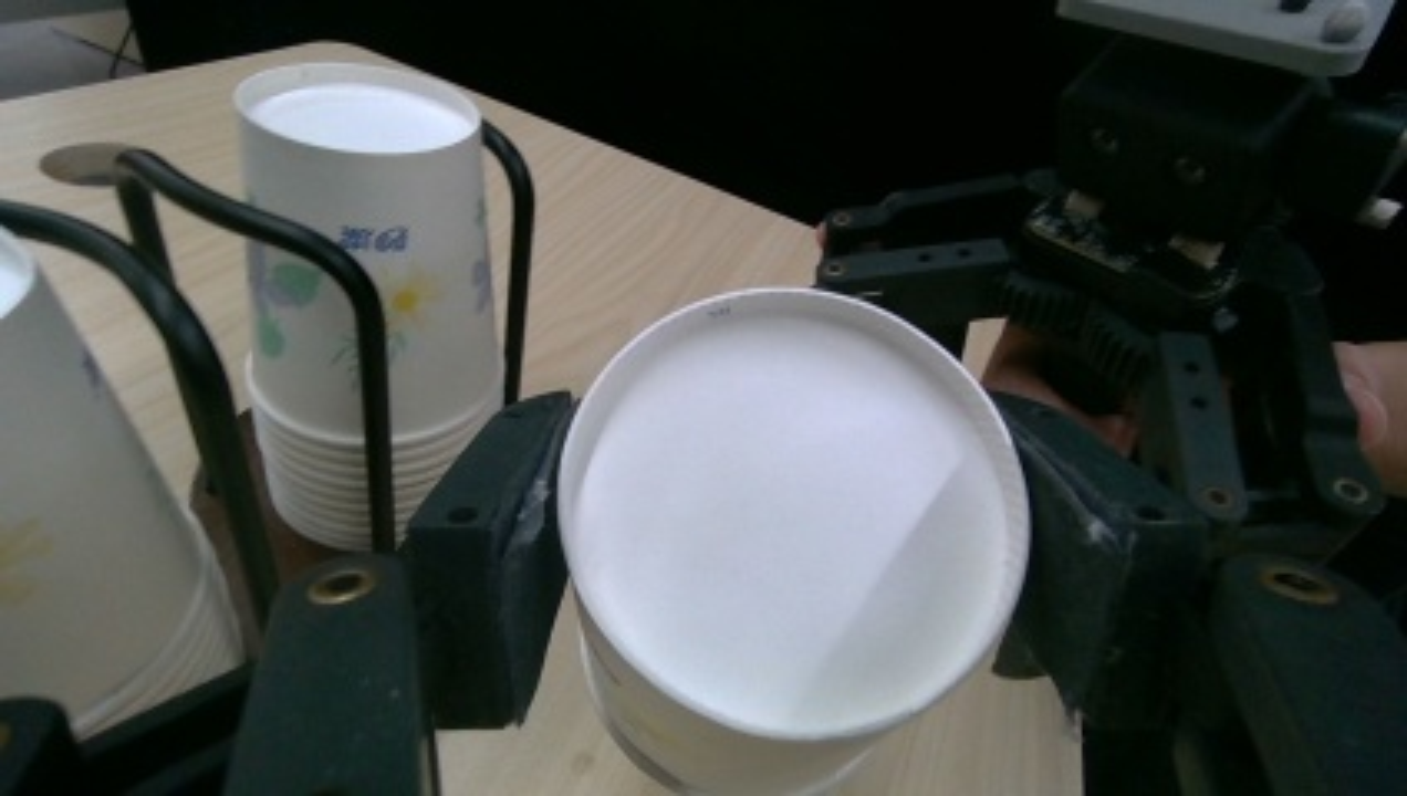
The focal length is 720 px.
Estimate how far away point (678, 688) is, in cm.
7.1
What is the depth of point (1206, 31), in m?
0.139
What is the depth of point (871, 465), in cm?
8.2
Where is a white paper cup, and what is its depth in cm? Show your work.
Position in the image: (794, 489)
Endpoints: (573, 576), (1024, 499)
Size in pixels = sqrt((1024 - 573)^2 + (576 - 499)^2) = 458 px
True size ≈ 4.9 cm
Depth = focal length * true size / size in pixels = 720 * 4.9 / 458 = 7.7 cm
